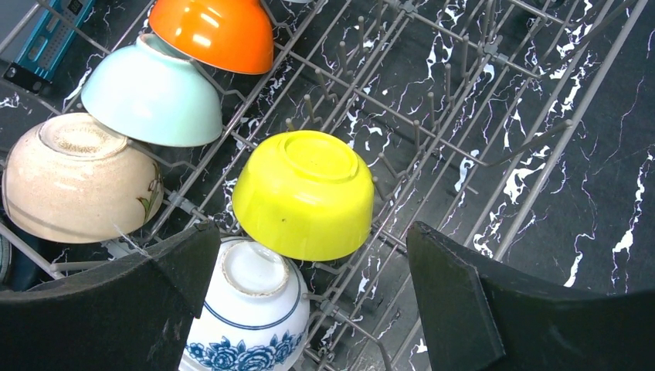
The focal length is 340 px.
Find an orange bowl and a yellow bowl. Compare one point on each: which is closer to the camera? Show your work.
Orange bowl: pixel (219, 30), depth ≈ 28.4 cm
Yellow bowl: pixel (303, 188), depth ≈ 22.0 cm
Depths: 22.0 < 28.4
Closer to the camera: yellow bowl
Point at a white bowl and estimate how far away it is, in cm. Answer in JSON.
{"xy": [246, 335], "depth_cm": 20.8}
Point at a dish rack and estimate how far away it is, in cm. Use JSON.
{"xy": [426, 142], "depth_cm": 35.5}
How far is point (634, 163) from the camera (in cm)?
36.0
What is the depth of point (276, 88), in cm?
39.6
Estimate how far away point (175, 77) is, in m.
0.277
